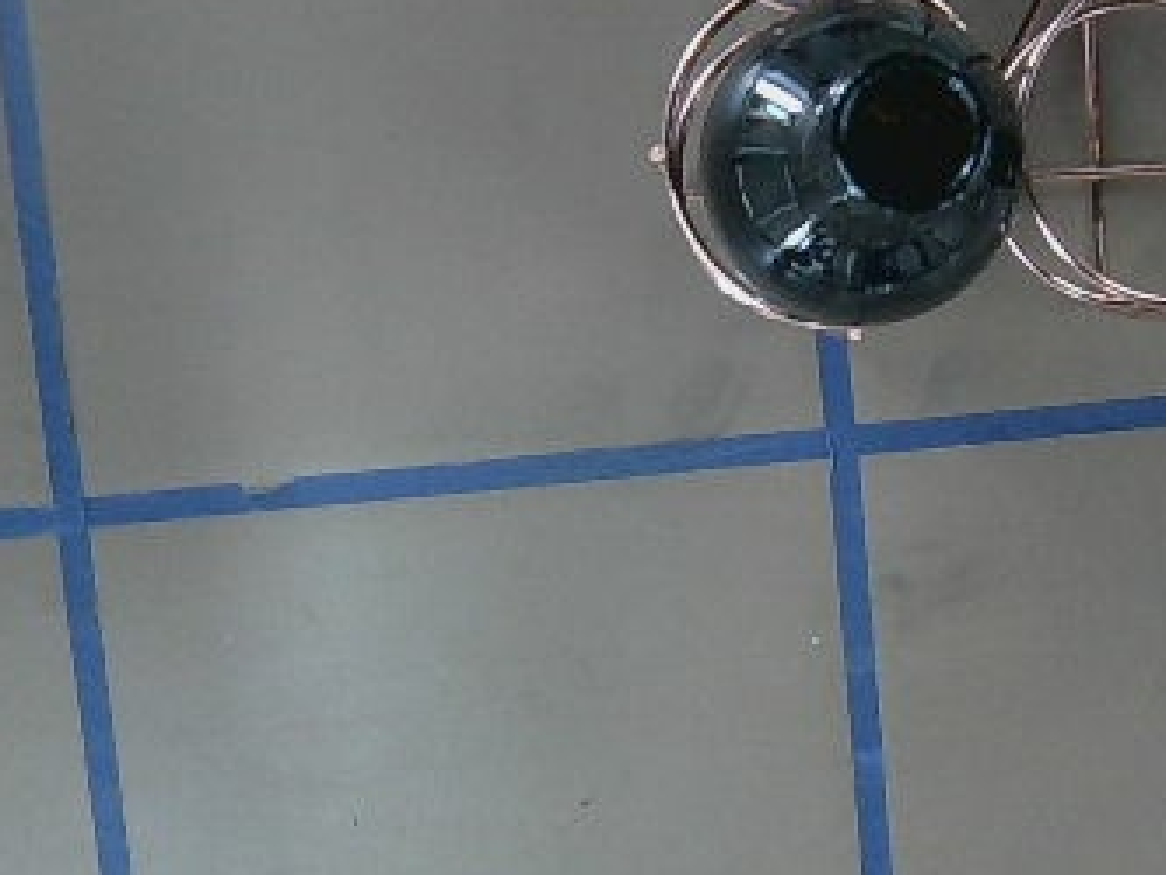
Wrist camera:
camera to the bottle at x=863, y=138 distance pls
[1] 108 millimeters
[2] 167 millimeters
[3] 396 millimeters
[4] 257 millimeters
4

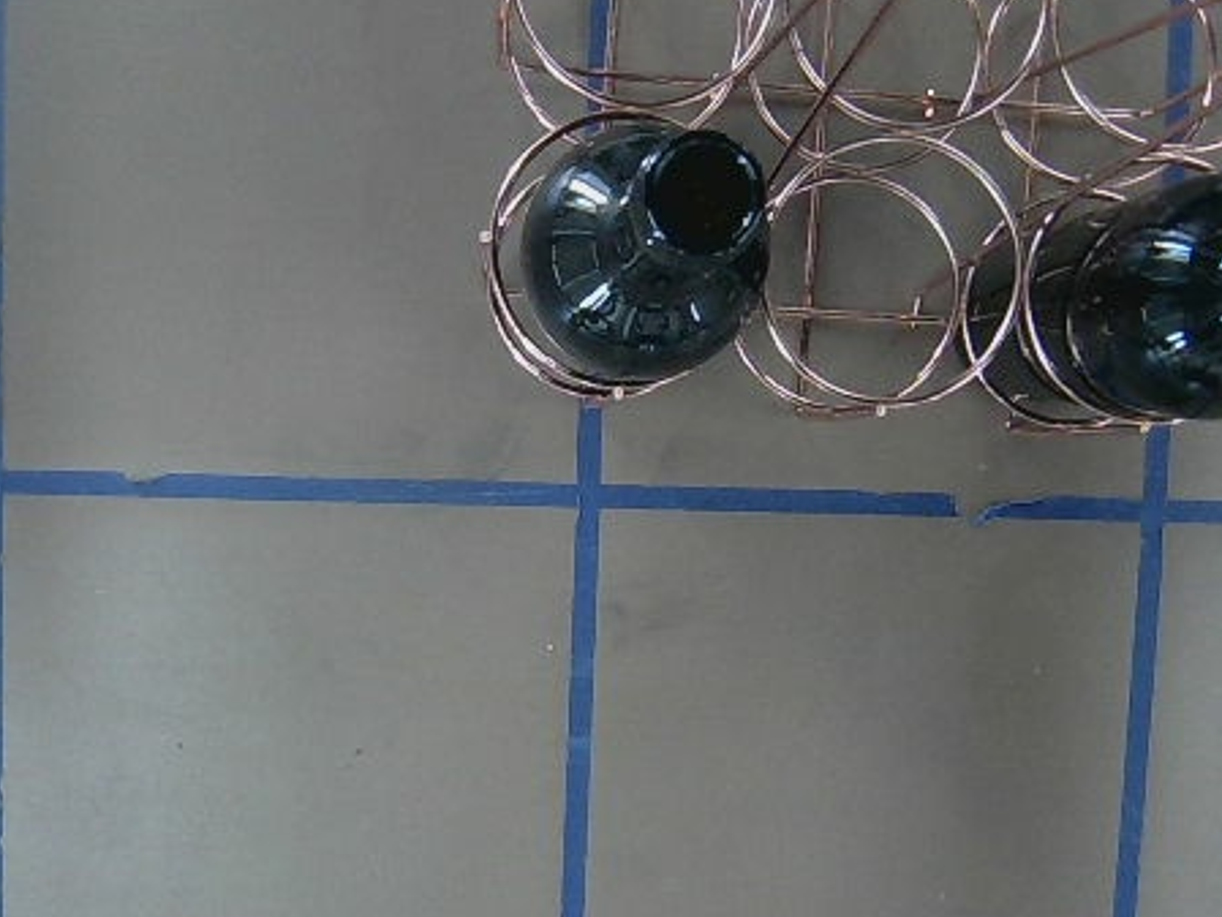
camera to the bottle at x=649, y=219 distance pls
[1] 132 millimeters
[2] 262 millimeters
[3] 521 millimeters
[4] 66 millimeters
2

